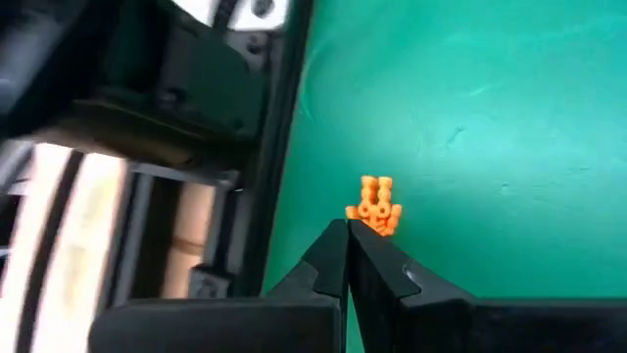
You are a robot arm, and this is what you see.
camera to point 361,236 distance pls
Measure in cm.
It's roughly 9cm from the lens.
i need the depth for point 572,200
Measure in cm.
It's roughly 10cm from the lens.
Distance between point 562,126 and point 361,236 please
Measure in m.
Around 0.08m.
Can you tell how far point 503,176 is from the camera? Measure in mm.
109mm, roughly.
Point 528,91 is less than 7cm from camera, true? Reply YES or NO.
NO.
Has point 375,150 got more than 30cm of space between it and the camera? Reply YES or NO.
NO.
